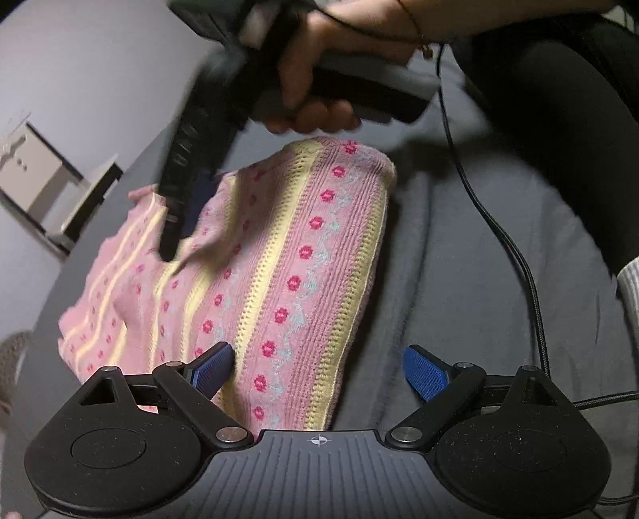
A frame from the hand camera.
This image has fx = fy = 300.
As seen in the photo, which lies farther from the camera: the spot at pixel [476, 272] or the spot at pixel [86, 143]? the spot at pixel [86, 143]
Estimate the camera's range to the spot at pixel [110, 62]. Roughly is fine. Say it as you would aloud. one thousand one hundred forty-two millimetres
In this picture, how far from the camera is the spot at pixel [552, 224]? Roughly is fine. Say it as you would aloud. one hundred fifty-eight millimetres
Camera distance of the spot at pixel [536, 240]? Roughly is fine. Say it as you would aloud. one hundred sixty millimetres
